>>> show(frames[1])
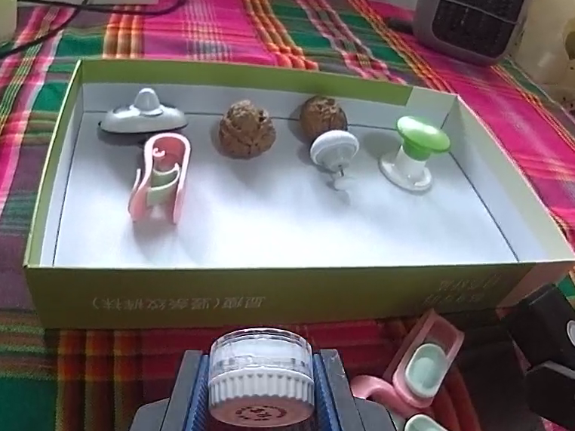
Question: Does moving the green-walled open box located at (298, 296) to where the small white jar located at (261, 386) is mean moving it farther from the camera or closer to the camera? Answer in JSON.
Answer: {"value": "closer"}

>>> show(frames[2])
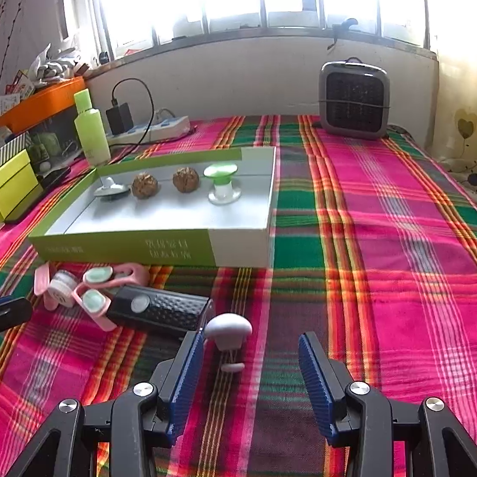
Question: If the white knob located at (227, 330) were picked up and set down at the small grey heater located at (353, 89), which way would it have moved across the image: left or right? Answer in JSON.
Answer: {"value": "right"}

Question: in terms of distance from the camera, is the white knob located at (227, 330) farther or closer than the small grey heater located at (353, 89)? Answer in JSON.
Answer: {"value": "closer"}

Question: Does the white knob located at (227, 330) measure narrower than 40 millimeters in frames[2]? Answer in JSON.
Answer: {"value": true}

